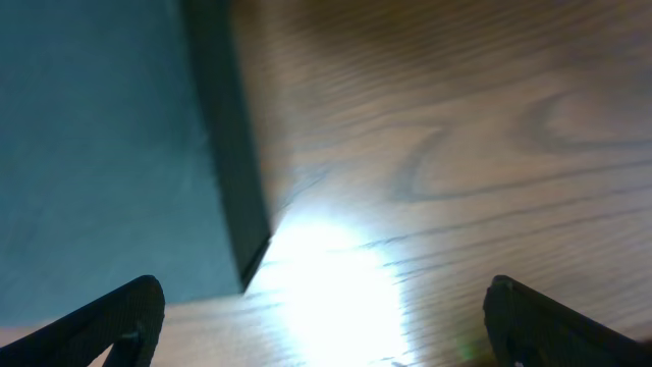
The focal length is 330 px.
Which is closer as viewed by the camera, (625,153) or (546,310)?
(546,310)

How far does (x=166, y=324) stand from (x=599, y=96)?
354 mm

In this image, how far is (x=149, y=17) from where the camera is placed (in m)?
0.14

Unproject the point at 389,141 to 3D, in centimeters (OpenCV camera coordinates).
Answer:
(4.6, -2.8, 22.8)

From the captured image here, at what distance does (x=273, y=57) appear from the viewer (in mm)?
221

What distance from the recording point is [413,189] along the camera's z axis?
0.23 metres

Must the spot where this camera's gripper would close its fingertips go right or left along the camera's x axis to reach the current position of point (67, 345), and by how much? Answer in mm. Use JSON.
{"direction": "left", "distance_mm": 48}

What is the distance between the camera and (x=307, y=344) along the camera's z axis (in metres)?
0.26

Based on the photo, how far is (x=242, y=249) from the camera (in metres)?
0.18

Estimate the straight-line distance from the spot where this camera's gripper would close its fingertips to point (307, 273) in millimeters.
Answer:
158

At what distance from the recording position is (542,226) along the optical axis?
0.767 feet

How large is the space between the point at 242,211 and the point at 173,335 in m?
0.15

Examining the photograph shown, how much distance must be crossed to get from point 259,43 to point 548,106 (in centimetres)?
19.8

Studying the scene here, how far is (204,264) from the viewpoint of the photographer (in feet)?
0.54

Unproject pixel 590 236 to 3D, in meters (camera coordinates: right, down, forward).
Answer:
(0.191, 0.039, 0.233)

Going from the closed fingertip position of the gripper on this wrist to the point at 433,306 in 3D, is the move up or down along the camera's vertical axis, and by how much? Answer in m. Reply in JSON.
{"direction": "down", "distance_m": 0.059}

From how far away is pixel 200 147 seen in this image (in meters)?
0.15

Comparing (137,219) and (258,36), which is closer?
(137,219)

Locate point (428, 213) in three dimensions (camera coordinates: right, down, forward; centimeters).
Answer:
(7.5, 2.3, 23.6)

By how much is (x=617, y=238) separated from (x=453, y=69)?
0.17m

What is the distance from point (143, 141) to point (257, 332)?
17.8 cm

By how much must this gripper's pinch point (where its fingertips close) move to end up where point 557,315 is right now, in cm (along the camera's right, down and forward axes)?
(4.9, -0.7, -2.6)

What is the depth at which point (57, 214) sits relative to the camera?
159mm

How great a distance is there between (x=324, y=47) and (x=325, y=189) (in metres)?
0.10

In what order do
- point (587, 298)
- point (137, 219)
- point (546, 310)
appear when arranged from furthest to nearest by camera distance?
1. point (587, 298)
2. point (137, 219)
3. point (546, 310)

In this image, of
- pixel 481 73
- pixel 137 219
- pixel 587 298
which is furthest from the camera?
pixel 587 298

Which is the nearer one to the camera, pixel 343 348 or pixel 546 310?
pixel 546 310
